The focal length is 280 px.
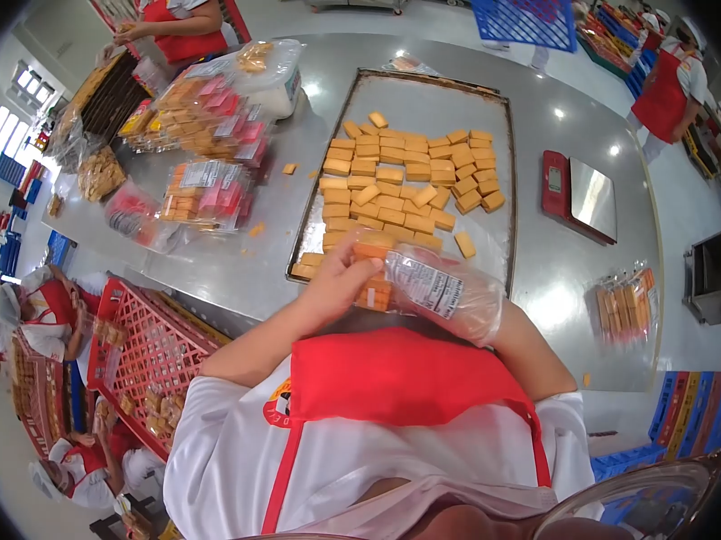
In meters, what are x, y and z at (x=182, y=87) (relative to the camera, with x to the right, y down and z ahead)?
(-0.271, -0.284, 0.288)

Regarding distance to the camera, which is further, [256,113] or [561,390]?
[256,113]

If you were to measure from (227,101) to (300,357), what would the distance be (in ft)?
1.25

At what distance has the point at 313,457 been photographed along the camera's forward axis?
0.548 ft

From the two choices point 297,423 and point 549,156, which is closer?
point 297,423

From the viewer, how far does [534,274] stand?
40.9 centimetres

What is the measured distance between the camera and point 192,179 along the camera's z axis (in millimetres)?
371

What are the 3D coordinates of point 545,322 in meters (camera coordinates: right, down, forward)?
(0.313, 0.088, 0.383)

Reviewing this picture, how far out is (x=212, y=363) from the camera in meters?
0.31

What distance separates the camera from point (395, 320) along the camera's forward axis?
45.3cm

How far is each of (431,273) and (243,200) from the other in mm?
362

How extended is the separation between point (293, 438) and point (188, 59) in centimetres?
116.8

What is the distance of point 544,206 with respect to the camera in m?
0.41

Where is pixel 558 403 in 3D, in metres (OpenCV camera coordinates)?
(0.239, 0.158, 0.238)

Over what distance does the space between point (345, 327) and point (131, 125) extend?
0.75 meters

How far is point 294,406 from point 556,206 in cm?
51.0

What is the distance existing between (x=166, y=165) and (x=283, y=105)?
0.43 metres

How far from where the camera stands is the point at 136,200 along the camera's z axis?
0.37 meters

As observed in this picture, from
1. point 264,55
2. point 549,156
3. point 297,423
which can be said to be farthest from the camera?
point 549,156

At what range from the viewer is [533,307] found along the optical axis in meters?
0.39

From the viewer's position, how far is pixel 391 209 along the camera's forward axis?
1.264 feet

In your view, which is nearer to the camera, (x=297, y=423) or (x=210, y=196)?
(x=297, y=423)

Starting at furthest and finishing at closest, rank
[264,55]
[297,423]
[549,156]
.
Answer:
[549,156], [264,55], [297,423]
